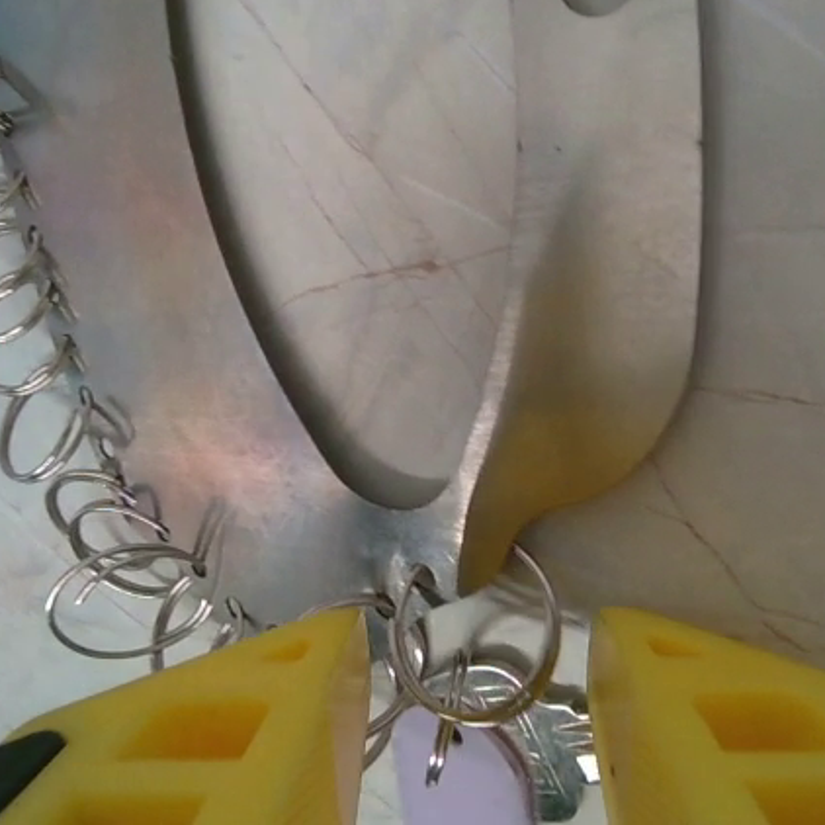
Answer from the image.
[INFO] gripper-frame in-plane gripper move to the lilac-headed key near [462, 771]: Left: 0cm and down: 3cm.
